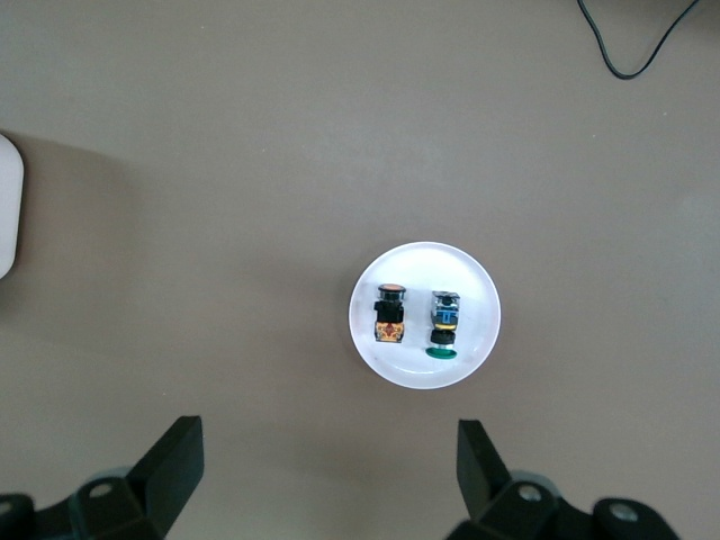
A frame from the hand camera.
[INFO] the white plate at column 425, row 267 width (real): 0.187 m
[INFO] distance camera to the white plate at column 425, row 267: 0.541 m
